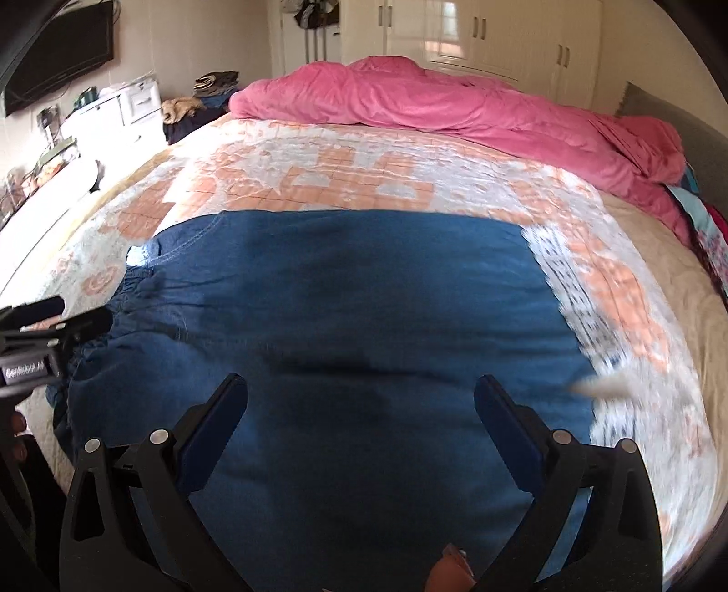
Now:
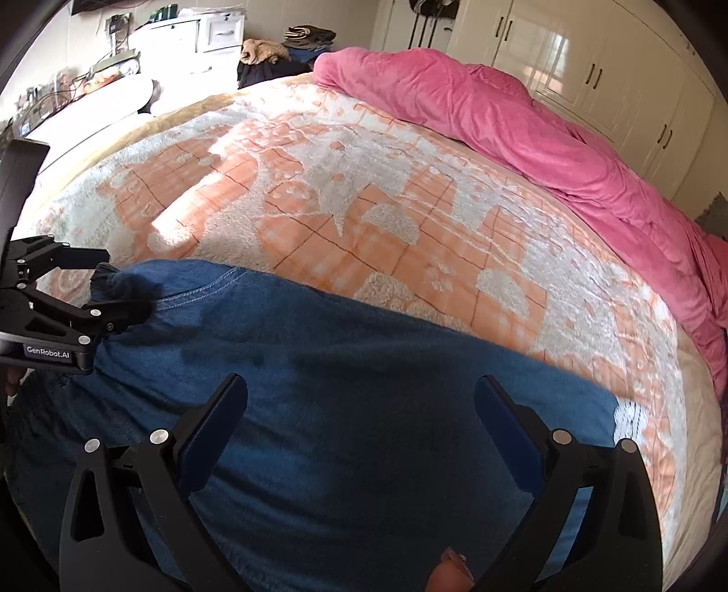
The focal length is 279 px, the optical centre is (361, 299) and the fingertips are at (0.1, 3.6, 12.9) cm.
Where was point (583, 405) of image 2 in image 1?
[481, 230]
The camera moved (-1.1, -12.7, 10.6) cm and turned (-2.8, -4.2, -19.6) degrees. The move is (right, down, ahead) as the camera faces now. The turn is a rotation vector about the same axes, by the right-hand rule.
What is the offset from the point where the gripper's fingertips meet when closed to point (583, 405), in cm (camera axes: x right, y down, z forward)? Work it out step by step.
Same point in image 1: (481, 230)
Lens distortion: too large to triangulate
Depth by eye ≈ 16.8 cm
Right of the camera ≈ 19.0 cm
Down from the camera ≈ 9.1 cm
From the fingertips = (right, down, depth) - fingertips = (19.0, 9.1, 16.8) - (0.1, 3.6, 12.9) = (18.9, 5.5, 3.9) cm
If I closed now, would that point be between the fingertips? no
